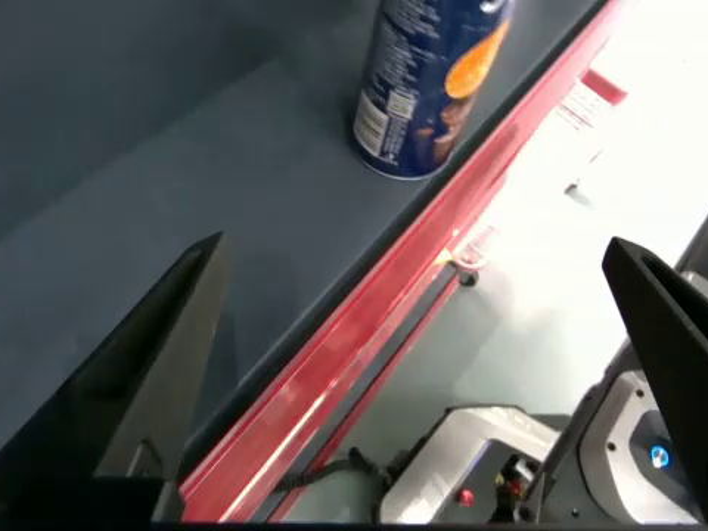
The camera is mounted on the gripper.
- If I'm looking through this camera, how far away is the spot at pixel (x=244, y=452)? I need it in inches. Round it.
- Around 9 in
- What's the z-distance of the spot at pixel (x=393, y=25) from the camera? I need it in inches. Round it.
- Around 8 in
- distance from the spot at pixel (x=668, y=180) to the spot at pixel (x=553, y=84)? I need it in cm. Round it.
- Around 165 cm
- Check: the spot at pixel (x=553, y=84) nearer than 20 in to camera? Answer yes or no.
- Yes
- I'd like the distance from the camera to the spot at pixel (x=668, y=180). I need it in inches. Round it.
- Around 66 in
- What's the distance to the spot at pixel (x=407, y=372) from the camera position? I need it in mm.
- Around 1176 mm
